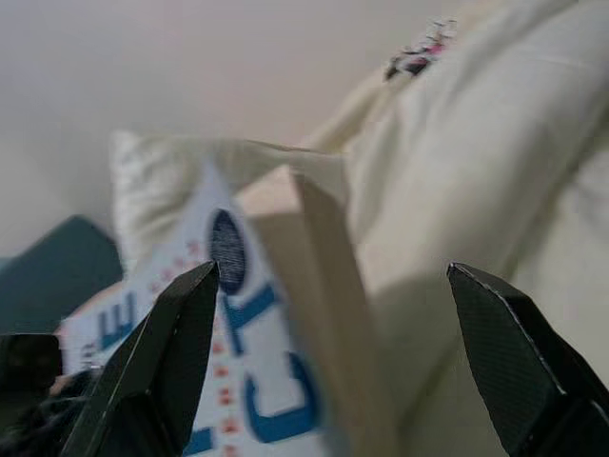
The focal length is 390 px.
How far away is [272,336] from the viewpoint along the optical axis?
133 millimetres

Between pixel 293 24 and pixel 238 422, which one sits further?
pixel 293 24

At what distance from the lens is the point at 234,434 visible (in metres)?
0.14

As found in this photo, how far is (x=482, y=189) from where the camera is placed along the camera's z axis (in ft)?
0.90

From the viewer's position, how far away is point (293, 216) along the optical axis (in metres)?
0.16

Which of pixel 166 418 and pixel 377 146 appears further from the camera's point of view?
pixel 377 146

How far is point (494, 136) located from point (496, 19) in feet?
0.72

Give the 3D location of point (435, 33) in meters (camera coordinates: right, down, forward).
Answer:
(0.272, -0.394, 0.803)

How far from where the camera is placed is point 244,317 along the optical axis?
14.3cm

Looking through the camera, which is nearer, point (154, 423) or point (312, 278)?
point (154, 423)

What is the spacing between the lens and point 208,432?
14.9 cm

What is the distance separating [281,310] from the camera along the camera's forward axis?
132 mm

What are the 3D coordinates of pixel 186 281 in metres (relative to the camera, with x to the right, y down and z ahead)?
(-0.029, 0.014, 0.094)

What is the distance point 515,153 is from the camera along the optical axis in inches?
11.18

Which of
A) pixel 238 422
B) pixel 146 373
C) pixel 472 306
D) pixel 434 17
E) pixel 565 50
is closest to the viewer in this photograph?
pixel 146 373

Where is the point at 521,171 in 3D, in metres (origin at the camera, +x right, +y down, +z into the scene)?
(0.156, -0.037, 0.277)

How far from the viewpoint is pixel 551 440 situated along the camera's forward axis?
0.07m

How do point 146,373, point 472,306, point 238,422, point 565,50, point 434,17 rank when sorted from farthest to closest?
point 434,17 → point 565,50 → point 238,422 → point 472,306 → point 146,373

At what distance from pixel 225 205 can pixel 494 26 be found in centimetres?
42.2

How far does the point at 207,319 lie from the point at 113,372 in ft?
0.10

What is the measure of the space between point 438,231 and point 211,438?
191mm

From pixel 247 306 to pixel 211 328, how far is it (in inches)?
1.62

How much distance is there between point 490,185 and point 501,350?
0.22 meters
